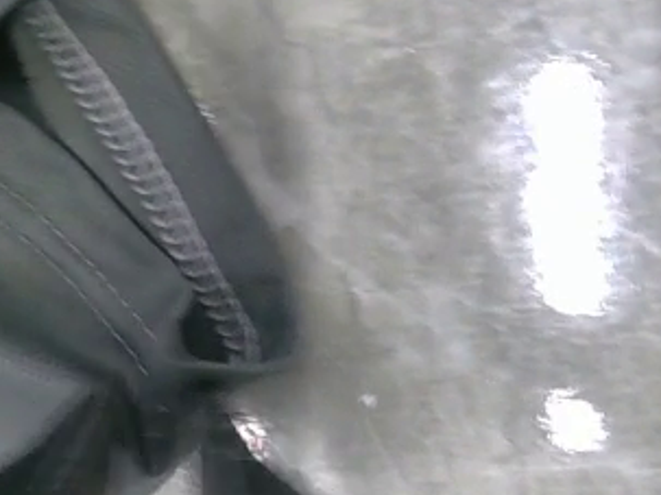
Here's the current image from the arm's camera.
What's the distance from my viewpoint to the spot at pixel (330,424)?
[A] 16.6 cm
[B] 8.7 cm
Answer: A
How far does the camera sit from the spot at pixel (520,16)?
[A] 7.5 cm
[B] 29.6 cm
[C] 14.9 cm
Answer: C
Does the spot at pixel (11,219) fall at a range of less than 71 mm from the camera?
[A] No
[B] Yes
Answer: A
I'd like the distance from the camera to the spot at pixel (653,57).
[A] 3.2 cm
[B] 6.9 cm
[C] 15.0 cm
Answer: C
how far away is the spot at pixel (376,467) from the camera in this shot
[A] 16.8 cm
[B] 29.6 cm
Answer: A
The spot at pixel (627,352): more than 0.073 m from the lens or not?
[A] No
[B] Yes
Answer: B
